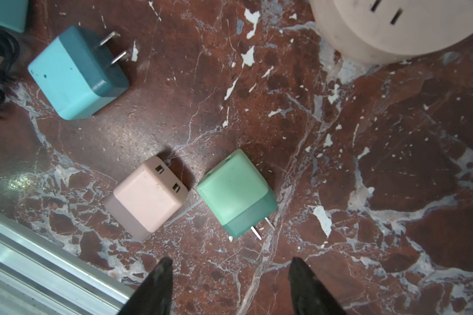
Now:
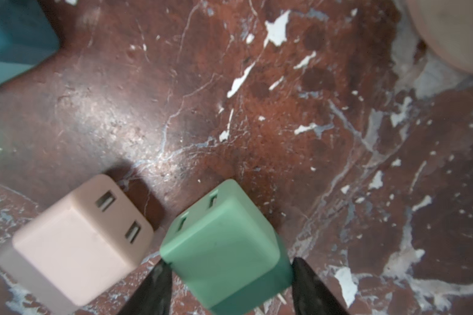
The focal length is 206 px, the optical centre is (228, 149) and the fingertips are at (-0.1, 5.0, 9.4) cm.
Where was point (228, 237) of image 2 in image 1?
[237, 177]
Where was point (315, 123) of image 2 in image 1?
[280, 108]
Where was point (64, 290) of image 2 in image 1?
[141, 222]
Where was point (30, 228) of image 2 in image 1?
[123, 186]
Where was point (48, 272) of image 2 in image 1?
[132, 210]
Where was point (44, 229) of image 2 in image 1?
[130, 184]
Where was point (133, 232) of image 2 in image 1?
[176, 188]
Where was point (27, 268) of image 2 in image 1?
[122, 209]
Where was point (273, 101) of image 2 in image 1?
[252, 98]
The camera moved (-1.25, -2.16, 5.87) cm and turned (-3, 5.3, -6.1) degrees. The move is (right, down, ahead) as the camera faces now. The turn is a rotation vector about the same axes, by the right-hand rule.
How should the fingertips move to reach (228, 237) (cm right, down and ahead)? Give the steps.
Match in image 1: (237, 177)
Lens distortion: small
With the camera's turn undone = (237, 177) rotated by (3, -5.3, 6.1) degrees = (216, 166)
Disparity in y = 166 - 237 = -71 px
Pixels from centre = 166 - 149 = 17 px
Depth = (focal length * move down - pixels from centre * move ahead) / disparity = (206 * (-2.16) - 17 * 5.87) / (-71) = (-444.96 - 99.79) / (-71) = -544.75 / (-71) = 7.7 cm
Right of the camera: about 0.0 cm
Down from the camera: about 3.1 cm
Offset = (right, down, depth) - fingertips = (0.0, 3.1, 7.7) - (-0.1, 5.0, 9.4) = (0.1, -1.9, -1.7) cm
Is that point where the fingertips would close? no
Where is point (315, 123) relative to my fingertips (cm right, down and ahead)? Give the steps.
Match in image 1: (280, 108)
Lens distortion: small
With the camera's turn undone = (280, 108) rotated by (3, -5.3, 6.1) degrees = (265, 102)
Disparity in x = 265 - 315 = -50 px
Pixels from centre = 265 - 228 = 37 px
Depth = (focal length * move right - pixels from centre * move ahead) / disparity = (206 * (-1.25) - 37 * 5.87) / (-50) = (-257.5 - 217.19) / (-50) = -474.69 / (-50) = 9.5 cm
Right of the camera = (x - centre x) * depth / focal length = (315 - 228) * 9.5 / 206 = 4.0 cm
Down from the camera = (y - centre y) * depth / focal length = (123 - 149) * 9.5 / 206 = -1.2 cm
Offset = (right, down, depth) - fingertips = (4.0, -1.2, 9.5) - (-0.1, 5.0, 9.4) = (4.1, -6.2, 0.1) cm
Is that point where the fingertips would close? no
